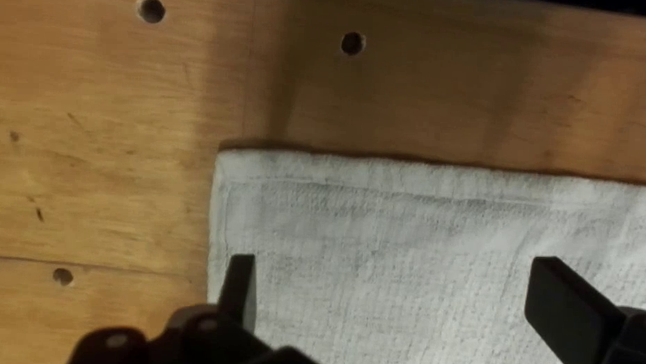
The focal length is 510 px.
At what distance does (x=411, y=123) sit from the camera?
0.223 metres

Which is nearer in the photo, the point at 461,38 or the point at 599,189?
the point at 461,38

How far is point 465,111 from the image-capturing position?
0.222 m

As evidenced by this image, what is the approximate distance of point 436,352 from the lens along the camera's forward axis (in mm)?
269

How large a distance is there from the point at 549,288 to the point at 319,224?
4.26 inches

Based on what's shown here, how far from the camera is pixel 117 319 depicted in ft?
0.815

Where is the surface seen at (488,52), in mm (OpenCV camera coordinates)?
(67, -52, 214)

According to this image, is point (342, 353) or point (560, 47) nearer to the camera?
point (560, 47)

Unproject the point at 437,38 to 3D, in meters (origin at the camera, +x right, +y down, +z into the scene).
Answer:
(0.046, -0.057, 0.211)

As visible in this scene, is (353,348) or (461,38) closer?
(461,38)

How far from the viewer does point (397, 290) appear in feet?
0.830

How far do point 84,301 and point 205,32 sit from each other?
0.468 ft

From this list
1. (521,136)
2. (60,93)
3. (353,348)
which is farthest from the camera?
(353,348)

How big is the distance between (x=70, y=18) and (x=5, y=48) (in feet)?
0.098

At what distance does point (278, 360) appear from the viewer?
0.093 meters

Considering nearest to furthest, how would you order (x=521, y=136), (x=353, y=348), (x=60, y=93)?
(x=60, y=93), (x=521, y=136), (x=353, y=348)

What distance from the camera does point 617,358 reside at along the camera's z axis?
0.319ft

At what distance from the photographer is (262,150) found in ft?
0.714

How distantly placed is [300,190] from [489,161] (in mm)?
85

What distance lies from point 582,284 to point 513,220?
0.342 ft

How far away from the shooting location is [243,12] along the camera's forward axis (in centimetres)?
20.1

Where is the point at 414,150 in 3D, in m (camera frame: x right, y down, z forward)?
(0.040, -0.014, 0.228)

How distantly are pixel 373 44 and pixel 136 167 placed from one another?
113 millimetres
